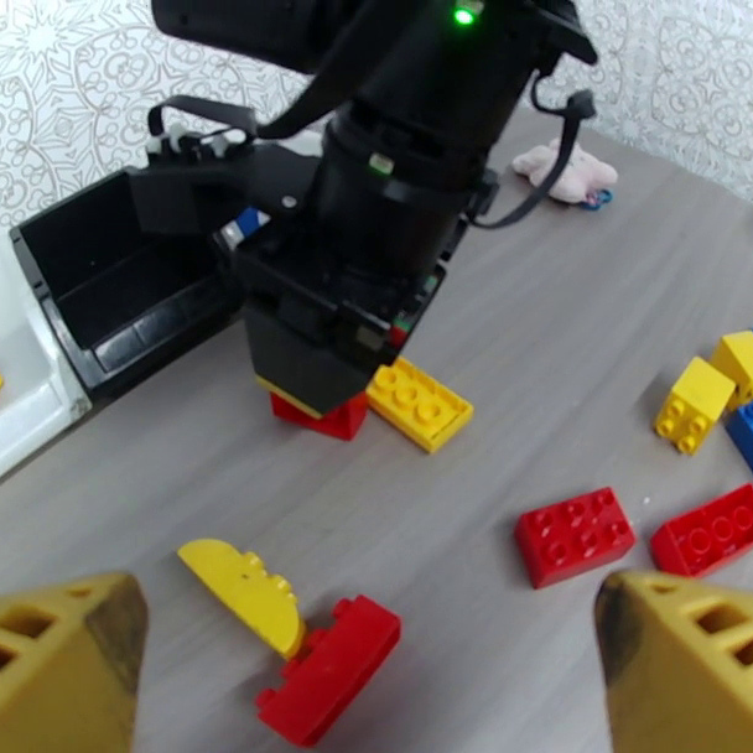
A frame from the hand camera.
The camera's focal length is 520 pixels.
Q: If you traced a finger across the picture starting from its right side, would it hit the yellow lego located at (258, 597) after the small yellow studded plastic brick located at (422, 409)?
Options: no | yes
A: yes
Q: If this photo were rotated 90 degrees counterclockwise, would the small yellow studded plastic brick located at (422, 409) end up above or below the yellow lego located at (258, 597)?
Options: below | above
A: above
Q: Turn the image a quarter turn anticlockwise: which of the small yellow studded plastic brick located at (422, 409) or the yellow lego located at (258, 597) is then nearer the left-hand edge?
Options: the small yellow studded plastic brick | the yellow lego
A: the small yellow studded plastic brick
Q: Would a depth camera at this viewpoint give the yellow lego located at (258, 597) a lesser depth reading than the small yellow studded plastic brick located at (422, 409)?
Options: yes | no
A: yes
